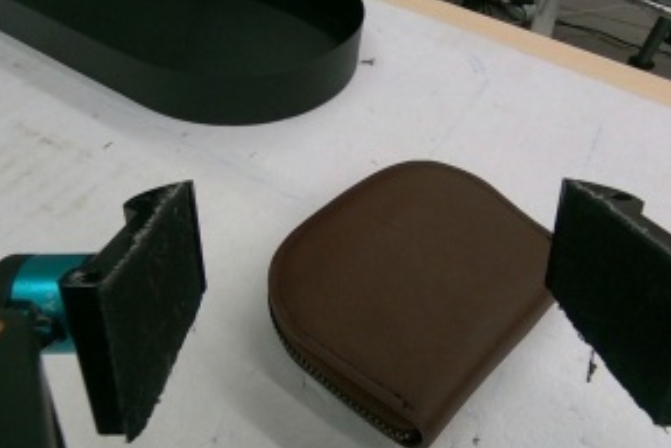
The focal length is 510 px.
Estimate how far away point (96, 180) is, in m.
0.234
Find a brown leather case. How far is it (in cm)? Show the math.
Pixel: (408, 295)
Edge pixels: (323, 211), (497, 362)
Size in pixels = √((497 − 323)² + (362 − 211)²) = 230 px
True size ≈ 8.2 cm
Distance = focal length × true size ÷ size in pixels = 510 × 8.2 ÷ 230 = 18.2 cm
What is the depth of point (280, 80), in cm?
25.3
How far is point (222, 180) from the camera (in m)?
0.240
